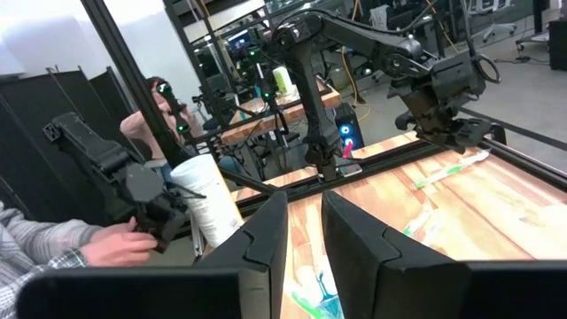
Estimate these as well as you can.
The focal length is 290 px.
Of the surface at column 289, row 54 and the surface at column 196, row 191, the surface at column 196, row 191 is lower.
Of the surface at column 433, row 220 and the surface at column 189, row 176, the surface at column 433, row 220 is lower.
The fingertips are 34 centimetres off the tabletop.
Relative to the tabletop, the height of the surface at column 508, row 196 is 0 centimetres.
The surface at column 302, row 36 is 38 centimetres above the tabletop.
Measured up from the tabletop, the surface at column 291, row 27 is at 40 centimetres.
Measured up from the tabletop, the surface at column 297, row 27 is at 40 centimetres.
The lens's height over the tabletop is 40 centimetres.
